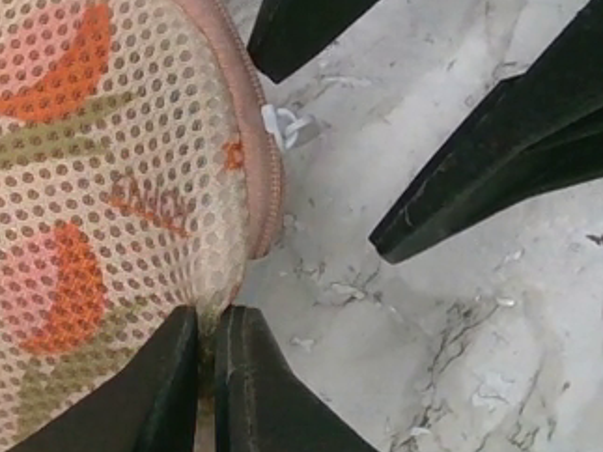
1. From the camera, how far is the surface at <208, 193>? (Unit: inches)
5.7 inches.
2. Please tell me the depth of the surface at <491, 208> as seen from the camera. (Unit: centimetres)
14.8 centimetres.
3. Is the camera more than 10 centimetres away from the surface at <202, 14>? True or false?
True.
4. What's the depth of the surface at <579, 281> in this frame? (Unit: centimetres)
29.6 centimetres.
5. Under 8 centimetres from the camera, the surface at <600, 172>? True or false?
False.
